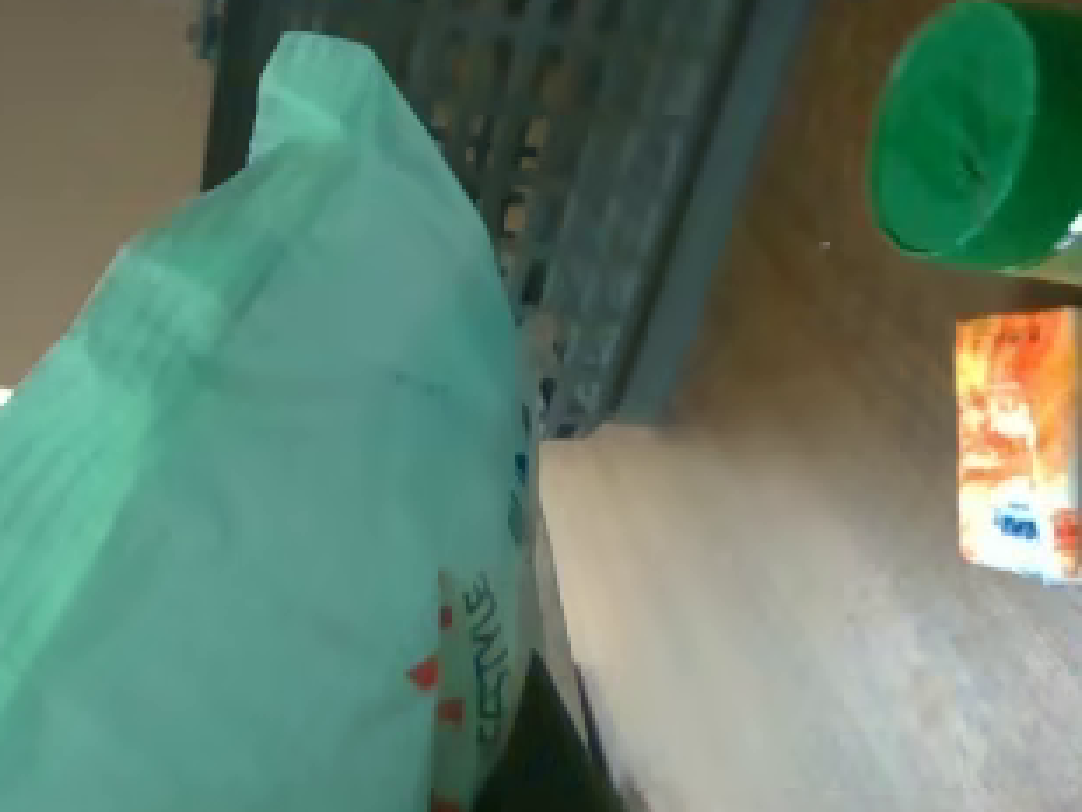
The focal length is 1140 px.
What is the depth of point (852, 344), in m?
0.466
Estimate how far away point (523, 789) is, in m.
0.070
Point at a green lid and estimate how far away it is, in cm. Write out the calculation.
Location: (999, 138)
Endpoints: (973, 264), (1025, 3)
Span in the image = √((1025 − 973)² + (264 − 3)²) = 266 px
Actual span ≈ 6.2 cm
Depth = focal length × actual span ÷ span in the image = 1140 × 6.2 ÷ 266 = 26.6 cm
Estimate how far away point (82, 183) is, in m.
0.960
